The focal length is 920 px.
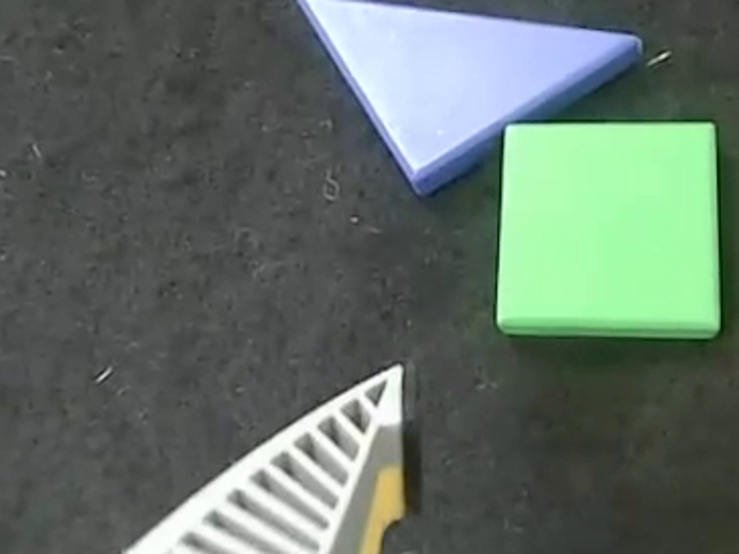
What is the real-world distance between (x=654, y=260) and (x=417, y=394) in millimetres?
45

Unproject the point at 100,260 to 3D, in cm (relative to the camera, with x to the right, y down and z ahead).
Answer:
(-5.0, -0.3, 17.9)

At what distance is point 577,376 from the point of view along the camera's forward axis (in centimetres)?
15.0

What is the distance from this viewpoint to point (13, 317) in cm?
18.0

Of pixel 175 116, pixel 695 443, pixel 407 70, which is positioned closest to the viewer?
pixel 695 443

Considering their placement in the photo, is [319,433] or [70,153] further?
[70,153]

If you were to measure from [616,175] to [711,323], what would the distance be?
0.091 feet

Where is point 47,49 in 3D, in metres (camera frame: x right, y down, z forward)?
(-0.066, -0.047, 0.195)

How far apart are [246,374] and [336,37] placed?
0.063 meters

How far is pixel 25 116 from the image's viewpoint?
0.631 ft

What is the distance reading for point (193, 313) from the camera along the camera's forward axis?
17.1 centimetres

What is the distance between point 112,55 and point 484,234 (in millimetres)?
86

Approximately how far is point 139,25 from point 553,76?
0.087m

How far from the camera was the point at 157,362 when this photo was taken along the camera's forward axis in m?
0.170

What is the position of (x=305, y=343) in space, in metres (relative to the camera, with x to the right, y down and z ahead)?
(-0.011, 0.012, 0.164)

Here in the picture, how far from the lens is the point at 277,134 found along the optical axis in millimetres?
176

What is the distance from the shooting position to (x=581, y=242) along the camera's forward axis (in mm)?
145

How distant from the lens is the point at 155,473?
16.5 cm

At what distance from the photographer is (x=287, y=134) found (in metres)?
0.176

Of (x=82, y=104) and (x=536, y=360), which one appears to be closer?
(x=536, y=360)

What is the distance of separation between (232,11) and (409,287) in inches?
2.74

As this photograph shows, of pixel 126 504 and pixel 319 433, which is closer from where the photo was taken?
pixel 319 433

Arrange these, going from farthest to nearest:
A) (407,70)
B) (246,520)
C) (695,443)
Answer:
(407,70)
(695,443)
(246,520)
